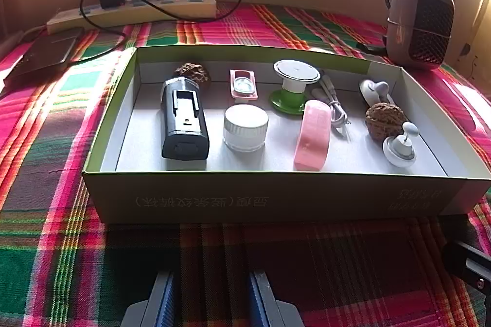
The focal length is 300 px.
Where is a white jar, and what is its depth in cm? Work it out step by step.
Location: (244, 128)
Edge pixels: (223, 125), (266, 131)
Size in the image = sqrt((266 - 223)**2 + (131 - 125)**2) = 43 px
Real size ~ 2.6 cm
Distance = focal length * real size / size in the image = 300 * 2.6 / 43 = 18.1 cm
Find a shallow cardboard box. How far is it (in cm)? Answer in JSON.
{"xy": [274, 196], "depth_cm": 13.1}
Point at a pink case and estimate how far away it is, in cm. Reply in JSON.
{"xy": [312, 134], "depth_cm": 16.1}
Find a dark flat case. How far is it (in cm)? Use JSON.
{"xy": [45, 54], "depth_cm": 27.8}
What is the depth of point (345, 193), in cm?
13.1
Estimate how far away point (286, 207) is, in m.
0.138
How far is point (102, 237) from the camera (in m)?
0.143
